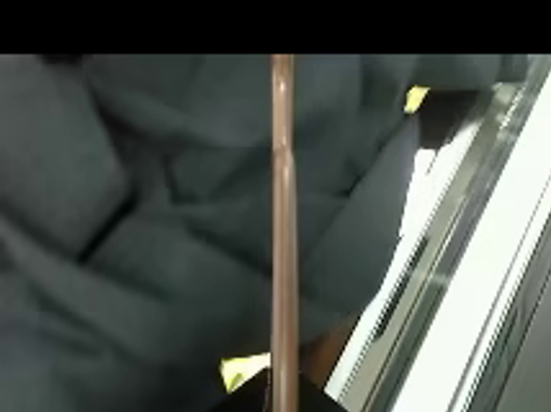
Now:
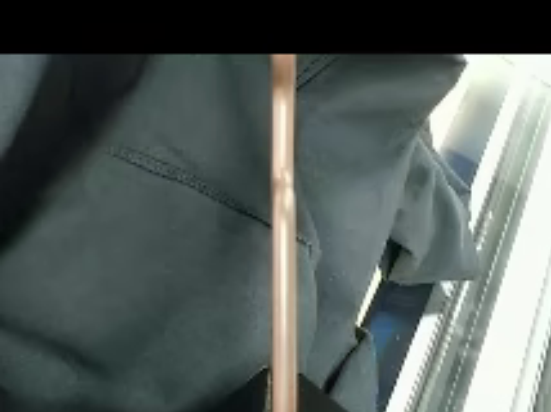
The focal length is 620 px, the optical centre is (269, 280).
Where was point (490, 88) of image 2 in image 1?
out of view
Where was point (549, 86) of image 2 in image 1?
out of view
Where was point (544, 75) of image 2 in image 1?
out of view
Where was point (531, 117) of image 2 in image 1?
out of view
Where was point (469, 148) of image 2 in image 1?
out of view
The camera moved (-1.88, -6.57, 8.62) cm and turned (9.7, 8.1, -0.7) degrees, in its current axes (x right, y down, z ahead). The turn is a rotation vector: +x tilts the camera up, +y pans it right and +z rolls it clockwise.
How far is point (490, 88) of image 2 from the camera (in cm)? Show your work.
In image 1: out of view, so can't triangulate
Depth by eye ≈ 49.4 cm
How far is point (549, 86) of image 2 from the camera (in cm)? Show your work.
In image 1: out of view, so can't triangulate
Depth by eye ≈ 51.7 cm
